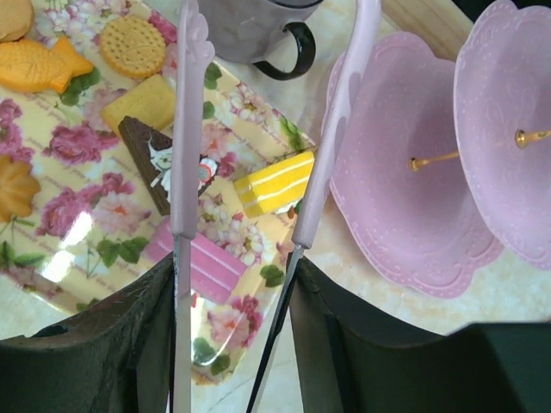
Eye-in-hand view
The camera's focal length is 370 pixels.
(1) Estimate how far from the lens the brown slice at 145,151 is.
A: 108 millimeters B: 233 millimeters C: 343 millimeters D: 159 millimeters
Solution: B
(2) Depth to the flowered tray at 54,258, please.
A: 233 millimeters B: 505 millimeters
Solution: A
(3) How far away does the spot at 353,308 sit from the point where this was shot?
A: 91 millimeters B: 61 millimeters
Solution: A
